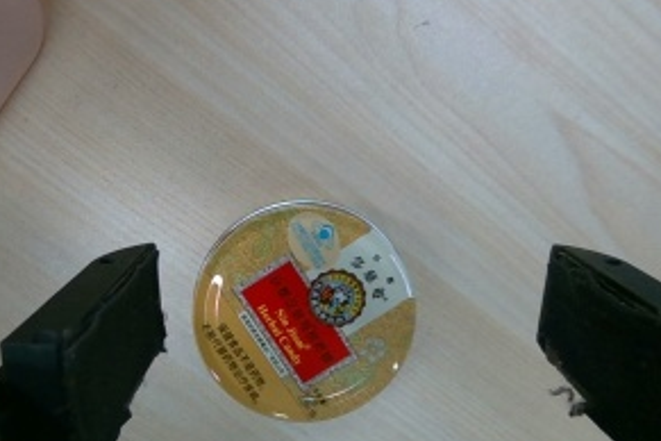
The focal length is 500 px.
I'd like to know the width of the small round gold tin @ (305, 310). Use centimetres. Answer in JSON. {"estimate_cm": 6.7}
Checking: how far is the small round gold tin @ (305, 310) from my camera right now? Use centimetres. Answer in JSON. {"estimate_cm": 15.2}
